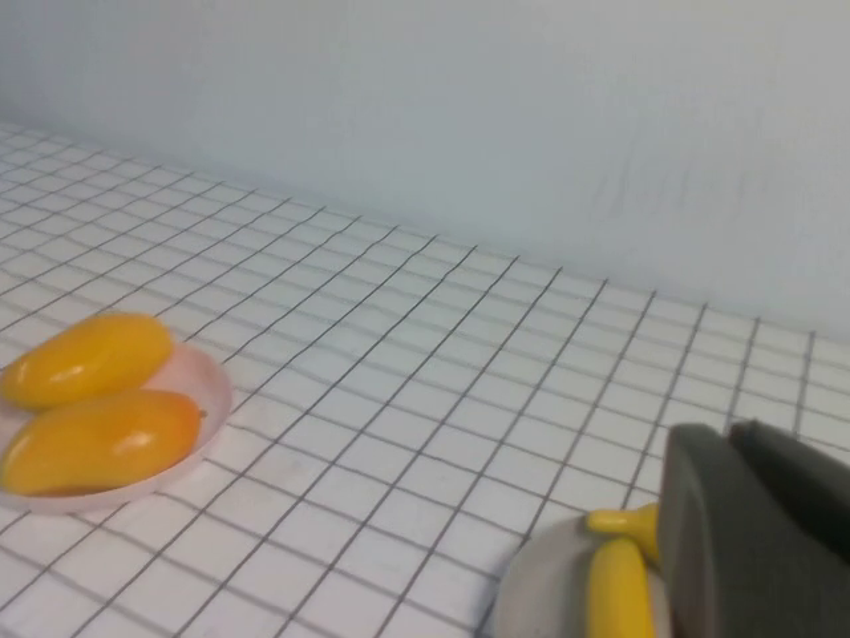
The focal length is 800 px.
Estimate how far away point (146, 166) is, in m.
1.06
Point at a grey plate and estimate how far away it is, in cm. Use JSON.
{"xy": [545, 584], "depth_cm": 48.3}
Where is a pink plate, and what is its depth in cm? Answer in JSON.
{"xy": [190, 372], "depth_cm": 64.8}
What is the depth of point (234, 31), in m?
0.88
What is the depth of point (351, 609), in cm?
46.9
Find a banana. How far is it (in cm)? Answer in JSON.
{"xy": [618, 585], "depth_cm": 44.5}
